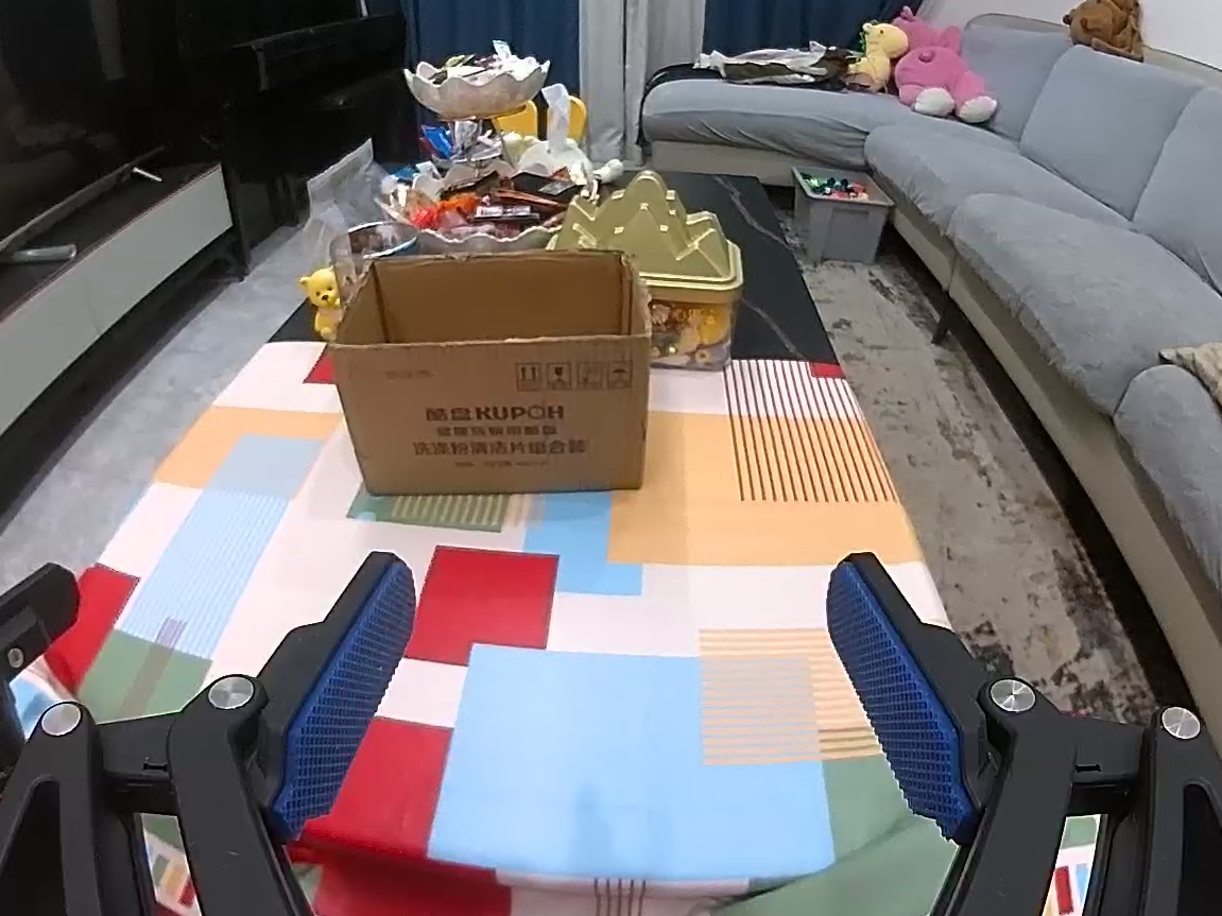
### Looking at the picture, what's the actual width of the cardboard box at pixel (479, 373)?
[A] 43.8 centimeters
[B] 83.9 centimeters
[C] 22.8 centimeters
[C] 22.8 centimeters

### Tell me the distance from the viewpoint to the colourful checked cloth at pixel (620, 795).
[A] 130.9 centimeters
[B] 15.9 centimeters
[C] 64.8 centimeters
[D] 32.1 centimeters
[D] 32.1 centimeters

### Quick one: depth of the cardboard box at pixel (479, 373)?
[A] 159.5 centimeters
[B] 45.6 centimeters
[C] 85.3 centimeters
[D] 298.5 centimeters
[B] 45.6 centimeters

### I'd like the distance from the camera to the gold tin at pixel (685, 258).
[A] 8.5 centimeters
[B] 16.6 centimeters
[C] 32.5 centimeters
[D] 63.7 centimeters
[D] 63.7 centimeters

